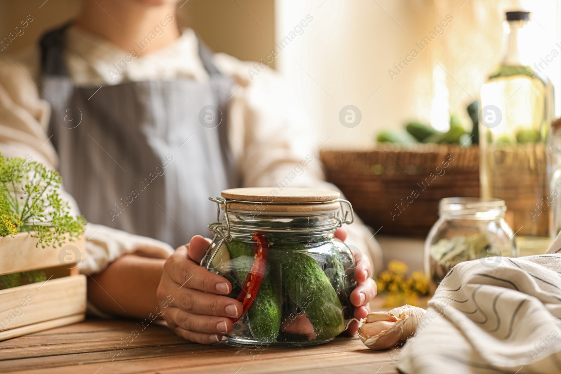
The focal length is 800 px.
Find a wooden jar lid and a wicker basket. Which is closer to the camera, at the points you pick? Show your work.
Wooden jar lid: at (282, 196), depth ≈ 68.1 cm
Wicker basket: at (403, 183), depth ≈ 119.7 cm
Comparison: 68.1 < 119.7
Answer: wooden jar lid
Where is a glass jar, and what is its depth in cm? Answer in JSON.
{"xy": [284, 264], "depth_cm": 67.2}
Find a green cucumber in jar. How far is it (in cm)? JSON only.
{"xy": [263, 299], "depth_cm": 66.6}
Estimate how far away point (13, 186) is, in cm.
78.7
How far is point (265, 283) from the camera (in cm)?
66.9
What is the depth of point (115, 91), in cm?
114.9
